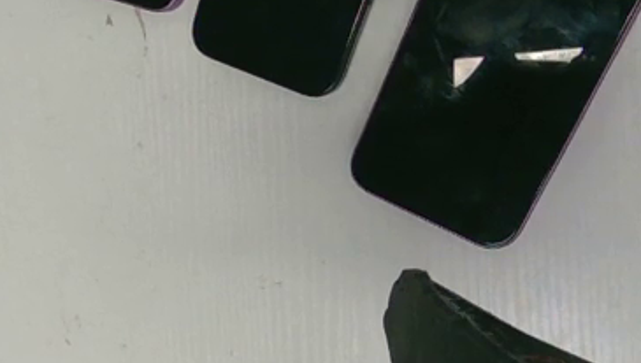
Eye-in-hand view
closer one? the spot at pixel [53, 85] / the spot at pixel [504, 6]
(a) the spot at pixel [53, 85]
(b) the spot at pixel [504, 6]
b
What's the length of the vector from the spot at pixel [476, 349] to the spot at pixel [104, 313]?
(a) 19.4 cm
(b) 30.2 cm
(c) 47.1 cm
b
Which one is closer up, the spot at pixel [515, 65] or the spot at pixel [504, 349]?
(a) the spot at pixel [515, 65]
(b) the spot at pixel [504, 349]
b
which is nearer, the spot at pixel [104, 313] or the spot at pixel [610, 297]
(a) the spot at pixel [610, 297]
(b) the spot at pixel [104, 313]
a
